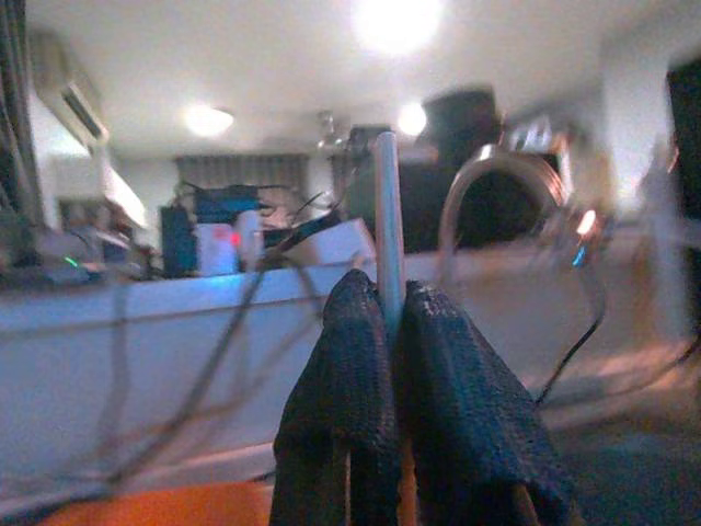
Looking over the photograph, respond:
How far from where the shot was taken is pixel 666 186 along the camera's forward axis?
1.867ft

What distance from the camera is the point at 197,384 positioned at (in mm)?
478

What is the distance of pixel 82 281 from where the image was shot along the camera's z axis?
15.64 inches

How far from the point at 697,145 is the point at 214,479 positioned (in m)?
0.68

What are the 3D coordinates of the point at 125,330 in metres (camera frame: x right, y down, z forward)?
(-0.240, 0.065, 0.454)

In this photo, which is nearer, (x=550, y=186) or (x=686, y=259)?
(x=550, y=186)

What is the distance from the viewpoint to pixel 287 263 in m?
0.50

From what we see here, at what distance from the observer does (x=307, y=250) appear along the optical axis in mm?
502

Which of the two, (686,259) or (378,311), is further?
(686,259)

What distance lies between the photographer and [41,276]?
1.275ft

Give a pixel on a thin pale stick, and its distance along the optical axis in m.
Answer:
(387,218), 0.099 m

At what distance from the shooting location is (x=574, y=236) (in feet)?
1.12

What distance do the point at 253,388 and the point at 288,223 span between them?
0.20m

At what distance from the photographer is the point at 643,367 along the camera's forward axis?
659 millimetres

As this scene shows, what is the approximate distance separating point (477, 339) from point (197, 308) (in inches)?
17.13

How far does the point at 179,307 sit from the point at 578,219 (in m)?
0.39

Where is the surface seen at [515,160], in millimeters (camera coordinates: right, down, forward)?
(146, -98, 398)

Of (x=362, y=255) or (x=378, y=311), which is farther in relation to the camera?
(x=362, y=255)
